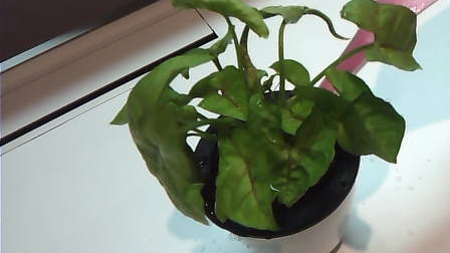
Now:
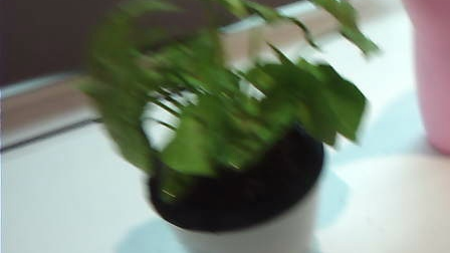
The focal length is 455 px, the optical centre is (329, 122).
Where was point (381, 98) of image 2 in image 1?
hidden
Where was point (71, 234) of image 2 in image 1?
[125, 211]
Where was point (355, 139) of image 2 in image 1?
[393, 156]
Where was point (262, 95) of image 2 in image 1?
[301, 123]
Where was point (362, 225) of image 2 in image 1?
[393, 184]
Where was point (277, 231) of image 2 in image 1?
[323, 226]
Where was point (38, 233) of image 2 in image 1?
[95, 212]
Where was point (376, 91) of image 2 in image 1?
hidden
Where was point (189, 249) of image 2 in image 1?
[243, 241]
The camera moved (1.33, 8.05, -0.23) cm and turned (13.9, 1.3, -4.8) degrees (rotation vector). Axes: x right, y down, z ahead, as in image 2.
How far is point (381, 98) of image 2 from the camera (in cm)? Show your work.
Match in image 1: hidden, so can't triangulate
Depth by eye ~ 61.2 cm
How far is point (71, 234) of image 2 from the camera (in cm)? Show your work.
Match in image 1: (125, 211)
Lens distortion: small
Without the rotation = (125, 211) rotated by (-13.9, -1.3, 4.8) degrees = (84, 315)
Disparity in y = 315 - 234 = 81 px
Pixels from centre = 315 - 122 = 193 px
Depth = (focal length * move down - pixels from centre * move ahead) / disparity = (455 * 8.05 - 193 * (-0.23)) / 81 = (3662.75 - (-44.39)) / 81 = 3707.14 / 81 = 45.8 cm
